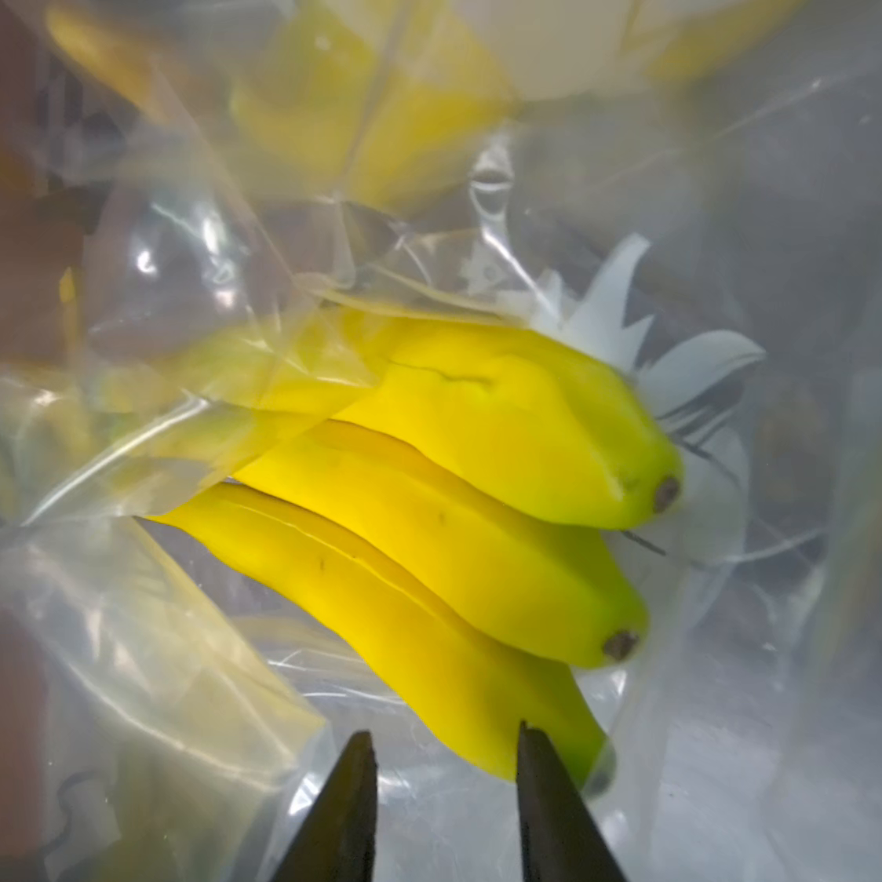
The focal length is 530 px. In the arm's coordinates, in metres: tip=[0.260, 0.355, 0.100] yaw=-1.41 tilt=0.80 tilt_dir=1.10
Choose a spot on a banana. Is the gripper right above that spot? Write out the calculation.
Banana: at (446, 530)
Going straight down, the gripper lands at: (631, 635)
Error right in the image ≈ -0.022 m
Error up in the image ≈ 0.035 m
Image right, in the arm's axes = (cos(yaw), sin(yaw)) = (cos(-1.41), sin(-1.41)) = (0.160, -0.987)
Image up, in the arm's axes = (-sin(yaw), cos(yaw)) = (0.987, 0.160)
Move = error right × image right + error up × image up = -0.022 × (0.160, -0.987) + 0.035 × (0.987, 0.160) = (0.031, 0.027) m
Goal = tip + move = (0.260, 0.355) + (0.031, 0.027) = (0.291, 0.382) m
Distance to move = √(0.031² + 0.027²) = 0.041 m
Lined up (within 0.02 m)? 0.041 ≥ 0.02, so no
